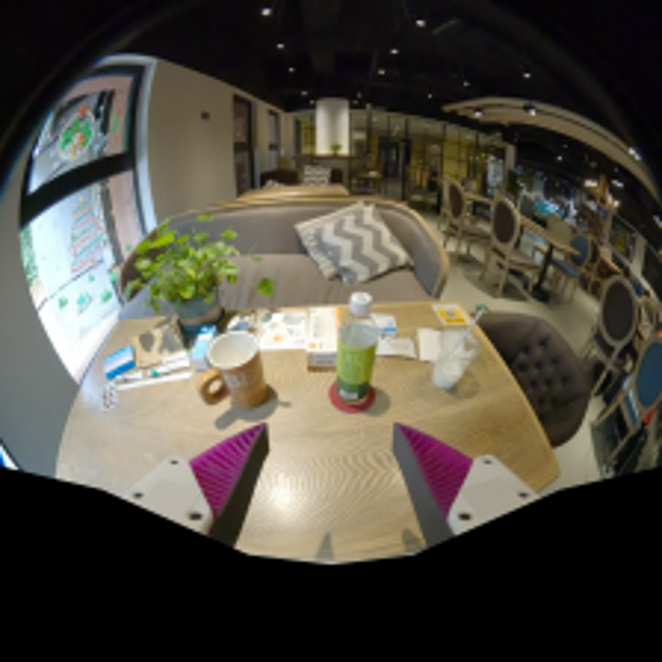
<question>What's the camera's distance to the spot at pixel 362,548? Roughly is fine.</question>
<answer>0.27 metres</answer>
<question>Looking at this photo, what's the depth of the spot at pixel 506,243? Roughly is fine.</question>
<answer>1.92 metres</answer>
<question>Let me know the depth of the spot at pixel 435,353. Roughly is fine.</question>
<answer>0.59 metres</answer>
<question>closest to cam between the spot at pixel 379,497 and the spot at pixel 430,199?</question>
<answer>the spot at pixel 379,497</answer>
